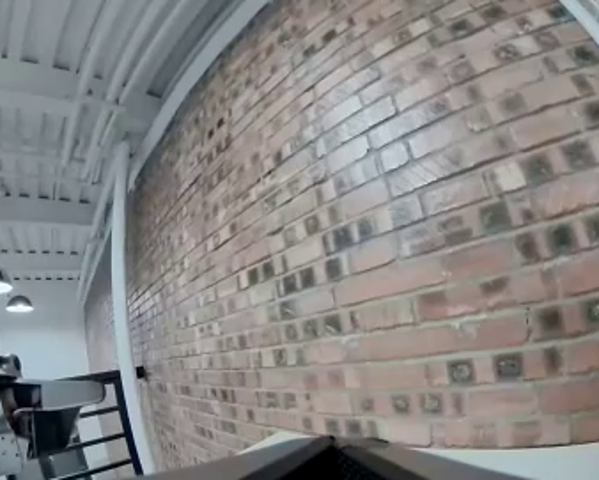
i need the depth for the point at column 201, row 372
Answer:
About 977 mm
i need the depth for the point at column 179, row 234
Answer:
About 1227 mm
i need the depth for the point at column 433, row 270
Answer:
About 439 mm
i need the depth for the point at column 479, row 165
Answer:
About 412 mm
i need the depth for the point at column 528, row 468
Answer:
About 208 mm
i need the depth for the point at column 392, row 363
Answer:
About 456 mm
